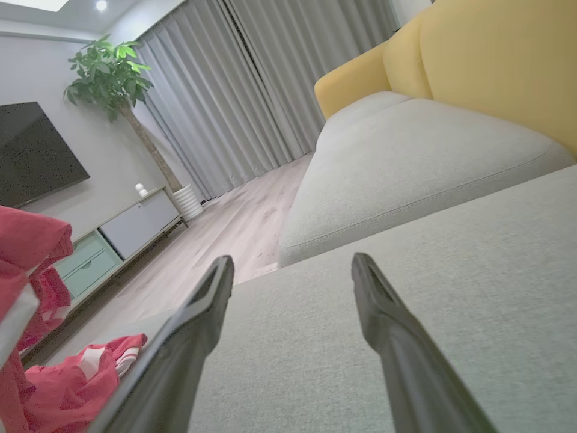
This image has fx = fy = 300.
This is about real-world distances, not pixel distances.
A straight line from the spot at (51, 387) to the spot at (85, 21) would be 399.4cm long.
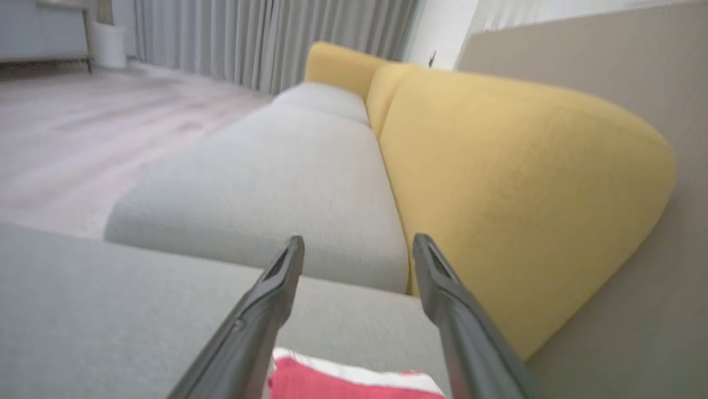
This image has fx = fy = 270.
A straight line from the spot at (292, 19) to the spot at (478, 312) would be 355.4cm long.
